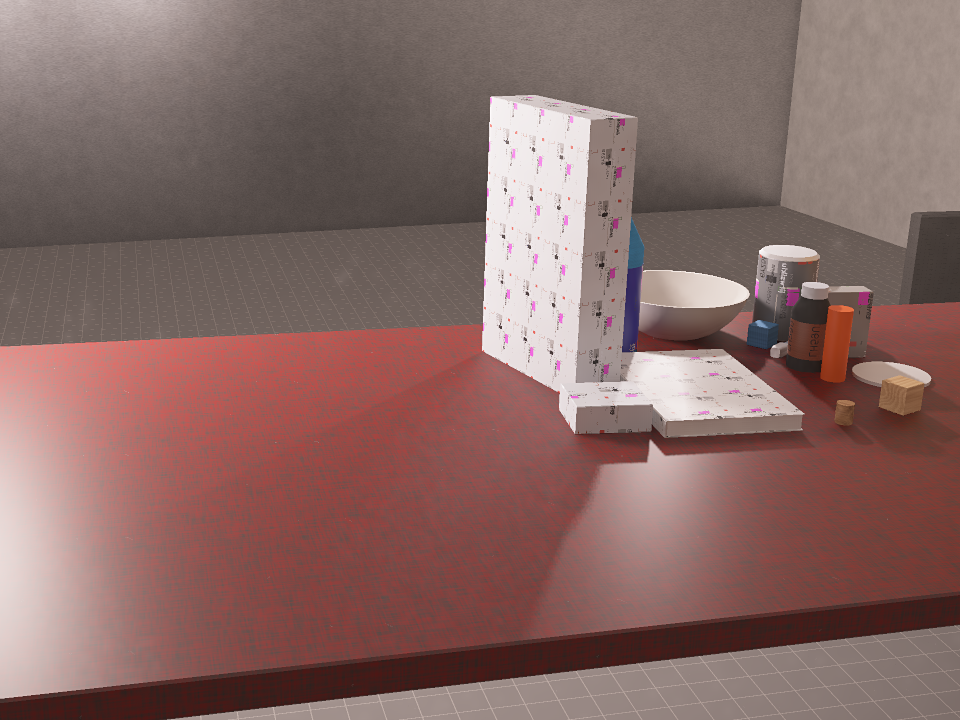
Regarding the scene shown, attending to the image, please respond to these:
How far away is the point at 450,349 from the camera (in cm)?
153.8

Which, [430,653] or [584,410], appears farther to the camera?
[584,410]

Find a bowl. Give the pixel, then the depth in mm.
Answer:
(687, 295), 1697 mm

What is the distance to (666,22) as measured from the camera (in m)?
5.287

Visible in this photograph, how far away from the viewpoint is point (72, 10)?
14.517ft

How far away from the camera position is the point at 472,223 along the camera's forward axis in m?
5.213

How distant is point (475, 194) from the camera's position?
519.8 cm

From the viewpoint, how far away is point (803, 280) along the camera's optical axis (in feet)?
5.169

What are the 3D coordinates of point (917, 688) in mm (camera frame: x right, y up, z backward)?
(692, -519, -2043)

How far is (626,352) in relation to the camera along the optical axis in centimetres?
149.0

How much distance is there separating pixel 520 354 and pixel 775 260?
13.91 inches

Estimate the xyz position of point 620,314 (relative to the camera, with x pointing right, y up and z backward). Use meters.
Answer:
(0.150, 0.049, -1.377)

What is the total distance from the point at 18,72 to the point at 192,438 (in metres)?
3.589

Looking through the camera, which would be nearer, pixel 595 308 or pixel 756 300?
pixel 595 308

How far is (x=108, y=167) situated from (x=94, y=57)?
386 mm

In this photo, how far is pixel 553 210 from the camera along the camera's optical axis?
136.4cm

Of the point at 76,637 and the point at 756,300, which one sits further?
the point at 756,300

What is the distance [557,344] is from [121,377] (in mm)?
475
